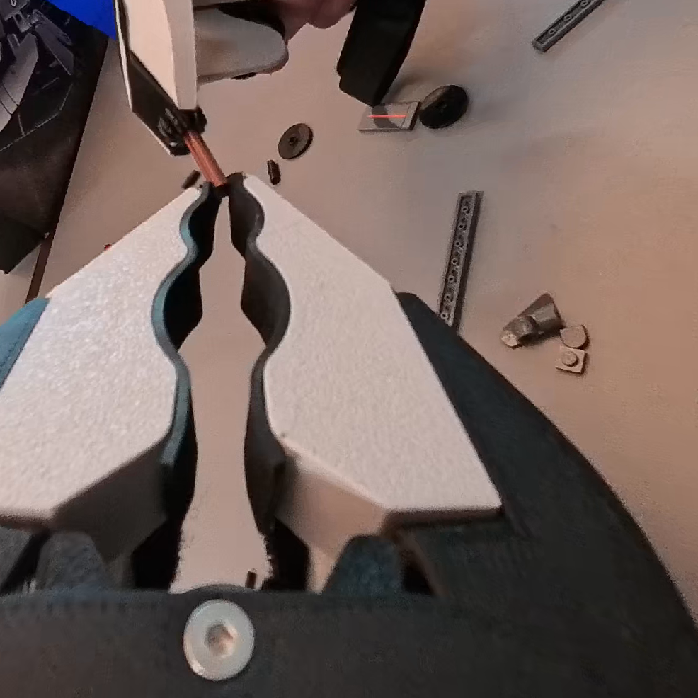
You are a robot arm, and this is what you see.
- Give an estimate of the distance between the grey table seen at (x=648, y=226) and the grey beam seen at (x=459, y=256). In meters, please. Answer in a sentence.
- The grey table seen at (x=648, y=226) and the grey beam seen at (x=459, y=256) are 0.065 m apart.
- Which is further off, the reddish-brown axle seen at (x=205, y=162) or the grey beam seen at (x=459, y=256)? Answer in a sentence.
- Of the reddish-brown axle seen at (x=205, y=162) and the grey beam seen at (x=459, y=256), the camera is farther from the grey beam.
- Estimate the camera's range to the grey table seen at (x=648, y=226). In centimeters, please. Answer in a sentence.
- From the viewpoint of this photo, the grey table seen at (x=648, y=226) is 22.4 cm away.
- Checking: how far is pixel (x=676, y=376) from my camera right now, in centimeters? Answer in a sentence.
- Seen from the camera, pixel (x=676, y=376) lies at a depth of 21.0 cm.
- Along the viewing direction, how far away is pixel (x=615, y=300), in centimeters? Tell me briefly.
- The camera is separated from pixel (x=615, y=300) by 22.4 cm.
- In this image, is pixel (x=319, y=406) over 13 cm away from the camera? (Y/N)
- N
